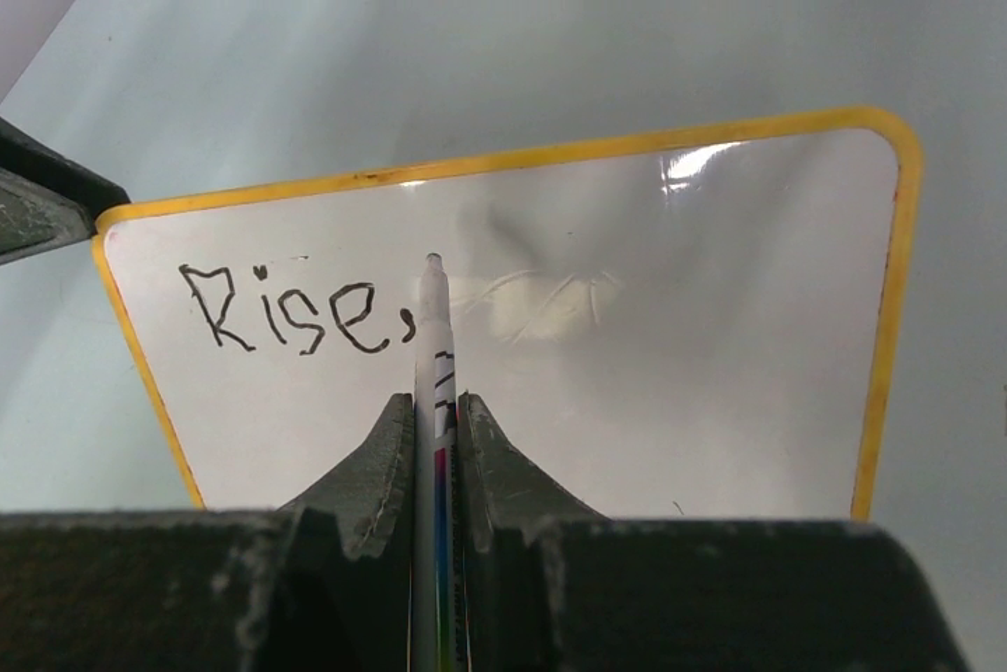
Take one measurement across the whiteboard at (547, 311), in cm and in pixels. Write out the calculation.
Real size ≈ 29.6 cm
Edges: (116, 309), (898, 313)
Size in pixels = √((898 − 116)² + (313 − 309)²) = 782 px
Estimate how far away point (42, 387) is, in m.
0.452
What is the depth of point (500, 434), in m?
0.114
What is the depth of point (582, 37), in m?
0.450
